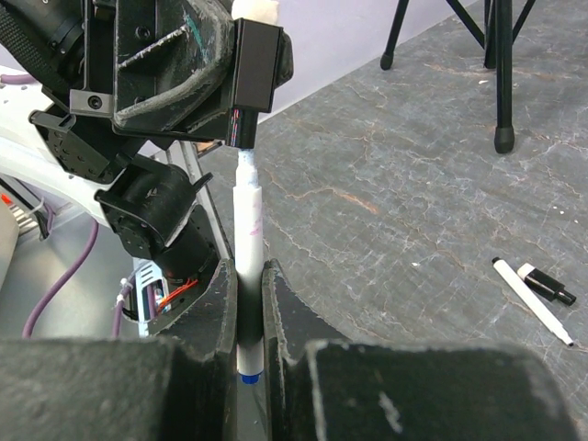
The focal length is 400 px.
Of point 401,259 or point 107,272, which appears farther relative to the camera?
point 107,272

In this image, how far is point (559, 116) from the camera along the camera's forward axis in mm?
443

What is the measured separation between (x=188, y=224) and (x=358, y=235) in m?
0.184

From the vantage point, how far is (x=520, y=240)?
1.195 feet

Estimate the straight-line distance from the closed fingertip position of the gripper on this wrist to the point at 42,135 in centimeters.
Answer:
24.5

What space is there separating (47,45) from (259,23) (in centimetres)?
18.3

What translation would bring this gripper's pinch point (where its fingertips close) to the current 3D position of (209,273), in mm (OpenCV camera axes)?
(-81, 43, 300)

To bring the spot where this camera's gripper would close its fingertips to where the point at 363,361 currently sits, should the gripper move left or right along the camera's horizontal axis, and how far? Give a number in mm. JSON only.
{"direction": "right", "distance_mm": 21}

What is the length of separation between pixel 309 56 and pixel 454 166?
36.0 cm

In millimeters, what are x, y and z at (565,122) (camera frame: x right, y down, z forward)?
(279, -101, 435)

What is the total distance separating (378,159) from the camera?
0.494 meters

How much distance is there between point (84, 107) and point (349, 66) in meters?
0.570

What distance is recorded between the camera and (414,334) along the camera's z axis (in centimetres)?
33.9

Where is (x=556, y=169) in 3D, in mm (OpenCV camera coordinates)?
(249, -49, 401)

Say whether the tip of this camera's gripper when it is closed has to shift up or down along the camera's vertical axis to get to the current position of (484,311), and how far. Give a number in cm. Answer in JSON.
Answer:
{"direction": "down", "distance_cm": 5.6}

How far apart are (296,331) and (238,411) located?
2.6 cm

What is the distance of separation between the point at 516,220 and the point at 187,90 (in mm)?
349

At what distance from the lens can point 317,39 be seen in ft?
2.203

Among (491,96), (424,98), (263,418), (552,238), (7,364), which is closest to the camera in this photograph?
(7,364)

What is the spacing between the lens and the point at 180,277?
0.442 metres

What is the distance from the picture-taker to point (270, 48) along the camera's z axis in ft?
0.353

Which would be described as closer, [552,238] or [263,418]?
[263,418]

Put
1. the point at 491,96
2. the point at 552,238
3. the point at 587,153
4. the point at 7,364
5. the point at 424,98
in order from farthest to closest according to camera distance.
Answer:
the point at 424,98 → the point at 491,96 → the point at 587,153 → the point at 552,238 → the point at 7,364

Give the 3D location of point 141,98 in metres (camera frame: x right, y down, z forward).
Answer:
(-0.063, -0.050, 0.159)

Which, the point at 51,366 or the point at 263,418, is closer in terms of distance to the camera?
the point at 51,366

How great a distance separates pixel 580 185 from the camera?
38.2cm

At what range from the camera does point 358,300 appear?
0.376 metres
